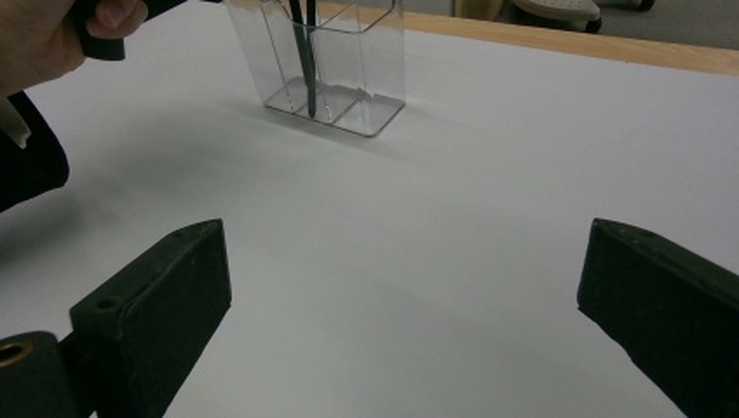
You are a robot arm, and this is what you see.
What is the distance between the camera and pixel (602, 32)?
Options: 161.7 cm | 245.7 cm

161.7 cm

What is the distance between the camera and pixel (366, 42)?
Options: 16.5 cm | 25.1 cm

25.1 cm

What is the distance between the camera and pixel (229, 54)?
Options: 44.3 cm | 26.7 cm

44.3 cm

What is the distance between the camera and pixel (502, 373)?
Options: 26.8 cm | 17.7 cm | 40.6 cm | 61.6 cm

17.7 cm

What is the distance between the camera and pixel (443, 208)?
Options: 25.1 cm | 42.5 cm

25.1 cm

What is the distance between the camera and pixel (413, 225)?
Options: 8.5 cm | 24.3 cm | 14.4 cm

24.3 cm

